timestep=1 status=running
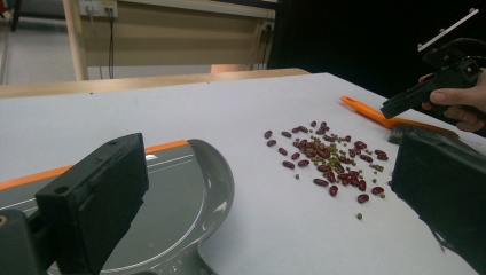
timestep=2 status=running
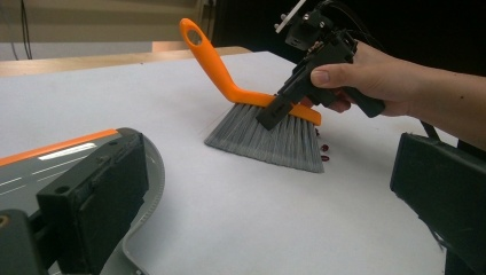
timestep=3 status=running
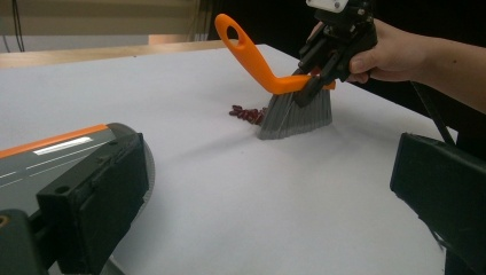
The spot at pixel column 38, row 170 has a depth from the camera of 19.6 cm.
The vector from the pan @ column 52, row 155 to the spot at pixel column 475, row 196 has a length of 26.6 cm.
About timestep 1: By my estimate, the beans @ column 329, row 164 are 30.5 cm from the camera.
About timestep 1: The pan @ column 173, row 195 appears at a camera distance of 21.8 cm.
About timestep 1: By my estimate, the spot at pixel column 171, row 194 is 21.8 cm from the camera.
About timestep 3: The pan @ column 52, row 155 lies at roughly 21.0 cm from the camera.
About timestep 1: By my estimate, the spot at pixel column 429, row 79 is 39.1 cm from the camera.
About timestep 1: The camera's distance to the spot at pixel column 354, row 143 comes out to 37.0 cm.
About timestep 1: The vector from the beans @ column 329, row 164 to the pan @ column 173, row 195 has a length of 19.0 cm.
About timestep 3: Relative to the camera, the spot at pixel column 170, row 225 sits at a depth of 18.8 cm.
